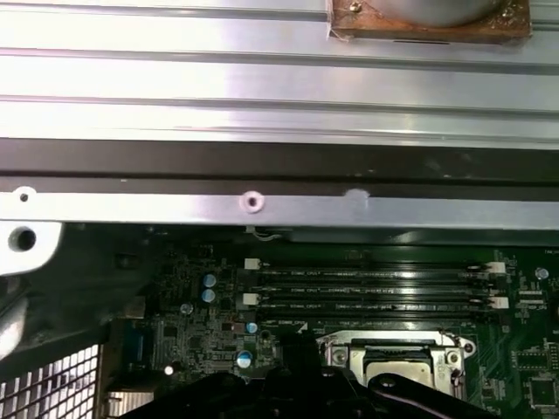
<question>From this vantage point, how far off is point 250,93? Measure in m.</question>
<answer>0.263</answer>
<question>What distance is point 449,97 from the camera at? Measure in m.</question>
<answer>0.266</answer>
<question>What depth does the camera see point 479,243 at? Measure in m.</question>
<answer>0.217</answer>
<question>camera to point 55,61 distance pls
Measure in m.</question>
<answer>0.265</answer>
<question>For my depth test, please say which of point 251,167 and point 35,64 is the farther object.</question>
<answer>point 35,64</answer>
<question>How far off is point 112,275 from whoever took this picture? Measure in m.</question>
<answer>0.131</answer>
